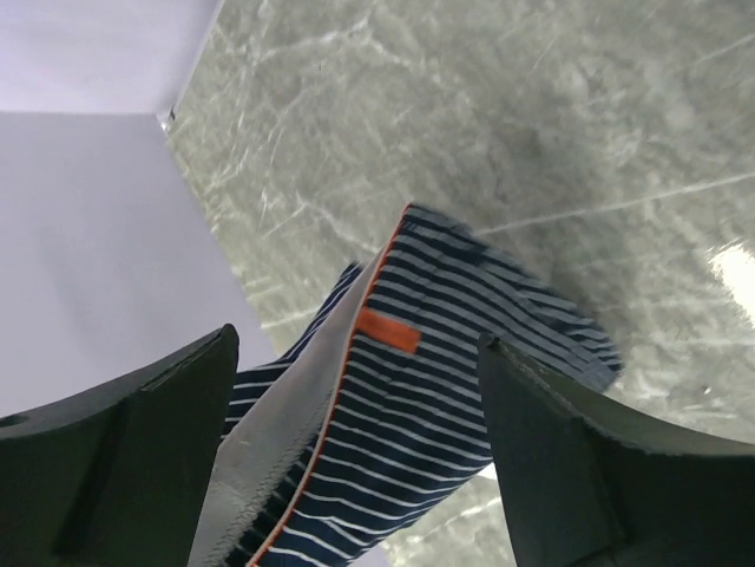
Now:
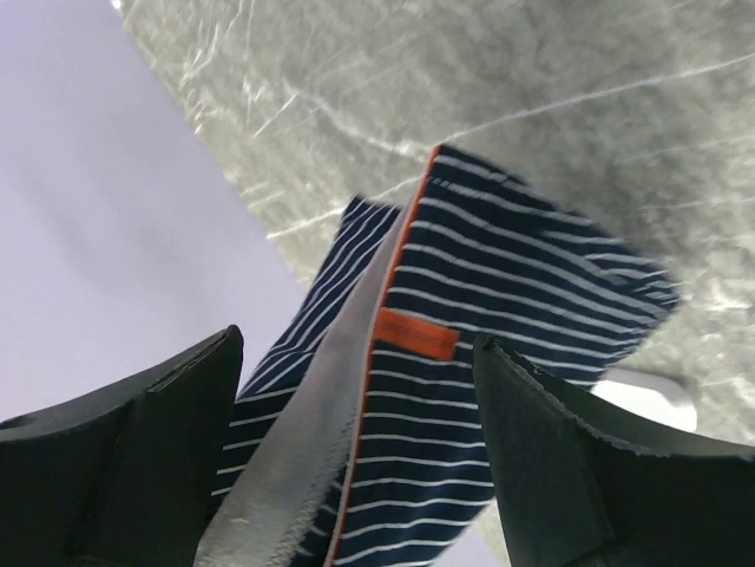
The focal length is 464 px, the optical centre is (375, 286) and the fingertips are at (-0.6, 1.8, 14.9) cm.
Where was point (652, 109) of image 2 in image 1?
[580, 233]
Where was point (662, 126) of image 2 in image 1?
[588, 246]
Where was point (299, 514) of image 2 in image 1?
[278, 463]
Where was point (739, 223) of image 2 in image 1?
[650, 323]
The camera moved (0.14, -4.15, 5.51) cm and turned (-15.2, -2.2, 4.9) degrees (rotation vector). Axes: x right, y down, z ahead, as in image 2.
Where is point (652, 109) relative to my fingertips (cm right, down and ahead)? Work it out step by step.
In image 1: (580, 233)
Lens distortion: small
With the camera's turn undone = (580, 233) rotated by (15.2, 2.2, -4.9) degrees = (607, 78)
Parallax in x = 607 - 652 = -45 px
Pixels from centre = 607 - 375 = 232 px
Depth = (focal length * move right - pixels from centre * move ahead) / parallax = (464 * 0.14 - 232 * 5.51) / (-45) = (64.96 - 1278.32) / (-45) = -1213.36 / (-45) = 27.0 cm
Right of the camera ~ 16.3 cm
Down from the camera ~ -10.5 cm
From the fingertips = (right, down, depth) - fingertips = (16.3, -10.5, 27.0) - (-0.6, 1.8, 14.9) = (16.9, -12.3, 12.1) cm
Would closing now pinch that exact spot? no
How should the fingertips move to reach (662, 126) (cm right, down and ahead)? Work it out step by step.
In image 1: (588, 246)
Lens distortion: small
With the camera's turn undone = (588, 246) rotated by (15.2, 2.2, -4.9) degrees = (615, 93)
Parallax in x = 615 - 662 = -47 px
Pixels from centre = 615 - 375 = 240 px
Depth = (focal length * move right - pixels from centre * move ahead) / parallax = (464 * 0.14 - 240 * 5.51) / (-47) = (64.96 - 1322.4) / (-47) = -1257.44 / (-47) = 26.8 cm
Right of the camera ~ 16.8 cm
Down from the camera ~ -9.3 cm
From the fingertips = (right, down, depth) - fingertips = (16.8, -9.3, 26.8) - (-0.6, 1.8, 14.9) = (17.4, -11.1, 11.9) cm
Would closing now pinch that exact spot? no
